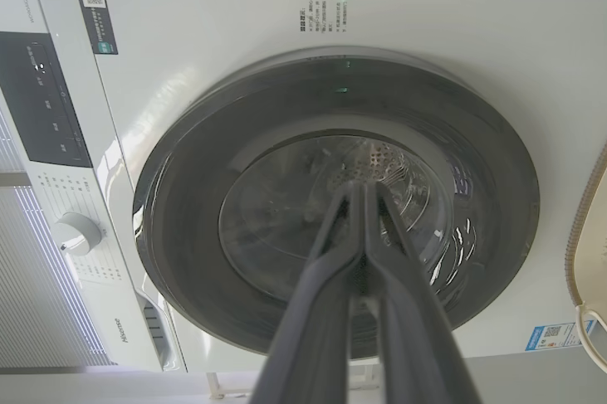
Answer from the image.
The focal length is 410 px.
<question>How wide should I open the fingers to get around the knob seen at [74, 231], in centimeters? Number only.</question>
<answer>5.6</answer>
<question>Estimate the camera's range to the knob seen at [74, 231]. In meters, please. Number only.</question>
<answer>0.494</answer>
